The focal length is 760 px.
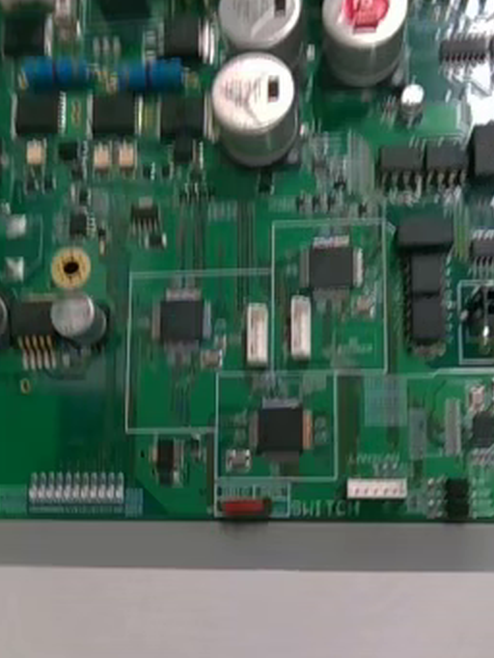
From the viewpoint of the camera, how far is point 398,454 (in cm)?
16.0

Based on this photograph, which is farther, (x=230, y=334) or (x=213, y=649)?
(x=213, y=649)

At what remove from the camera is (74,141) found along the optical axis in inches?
7.43

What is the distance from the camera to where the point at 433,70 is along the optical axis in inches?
7.16

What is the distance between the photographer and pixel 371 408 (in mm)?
163

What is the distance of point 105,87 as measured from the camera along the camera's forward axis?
0.633ft

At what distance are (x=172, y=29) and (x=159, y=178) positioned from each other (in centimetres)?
3.6

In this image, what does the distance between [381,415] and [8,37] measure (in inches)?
5.15

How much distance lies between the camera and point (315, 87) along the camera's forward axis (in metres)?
0.185

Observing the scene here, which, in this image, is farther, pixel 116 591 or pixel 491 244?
pixel 116 591

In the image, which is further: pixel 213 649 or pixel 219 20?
pixel 213 649

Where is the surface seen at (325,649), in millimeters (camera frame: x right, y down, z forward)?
(31, 126, 284)

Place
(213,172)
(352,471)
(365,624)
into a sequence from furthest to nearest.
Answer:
1. (365,624)
2. (213,172)
3. (352,471)

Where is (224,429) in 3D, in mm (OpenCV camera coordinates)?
(-5, 22, 166)

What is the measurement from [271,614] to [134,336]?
16.5 centimetres

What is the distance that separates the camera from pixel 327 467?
161 mm

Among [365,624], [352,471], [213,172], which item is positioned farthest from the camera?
[365,624]

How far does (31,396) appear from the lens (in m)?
0.174

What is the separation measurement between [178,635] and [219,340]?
173 millimetres

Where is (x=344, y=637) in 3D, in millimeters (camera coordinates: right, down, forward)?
(38, 121, 284)

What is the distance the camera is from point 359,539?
0.157 metres

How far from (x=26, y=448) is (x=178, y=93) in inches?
3.57

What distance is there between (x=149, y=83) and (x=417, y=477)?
0.111 m
